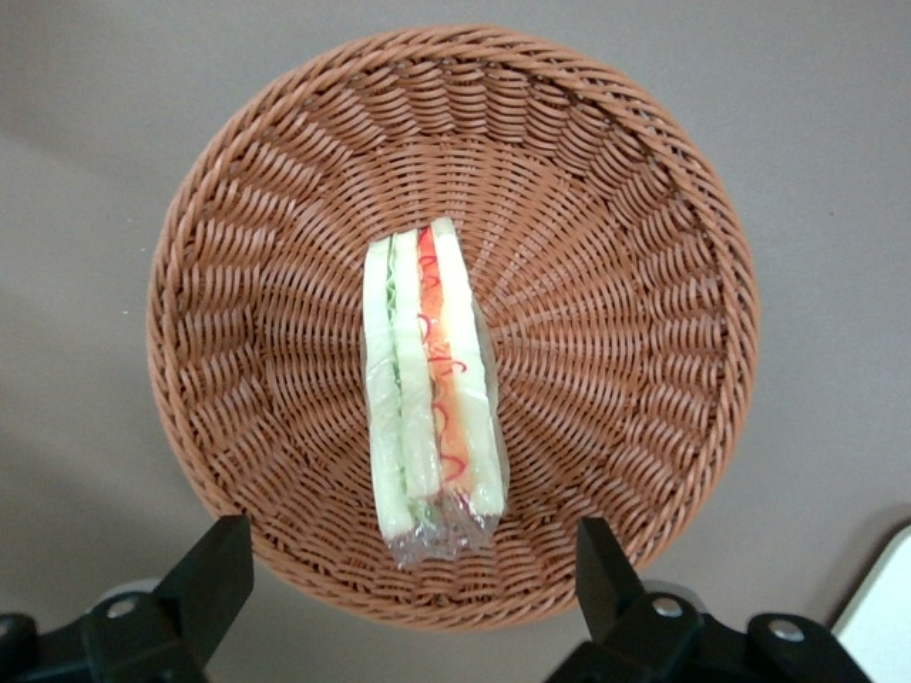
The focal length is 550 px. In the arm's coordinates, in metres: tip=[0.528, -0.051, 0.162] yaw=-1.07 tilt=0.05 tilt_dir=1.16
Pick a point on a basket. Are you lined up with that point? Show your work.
Basket: pixel (605, 245)
Going straight down, the gripper lands at: (428, 480)
Offset right in the image ≈ 0.087 m
Offset up in the image ≈ 0.089 m
Image right, in the arm's axes = (cos(yaw), sin(yaw)) = (cos(-1.07), sin(-1.07)) = (0.480, -0.877)
Image up, in the arm's axes = (-sin(yaw), cos(yaw)) = (0.877, 0.480)
Move = offset right × image right + offset up × image up = 0.087 × (0.480, -0.877) + 0.089 × (0.877, 0.480) = (0.120, -0.034) m
Target = tip + move = (0.528, -0.051) + (0.120, -0.034) = (0.648, -0.085) m
Distance to move = √(0.120² + (-0.034)²) = 0.125 m
Lined up (within 0.02 m)? 0.125 ≥ 0.02, so no
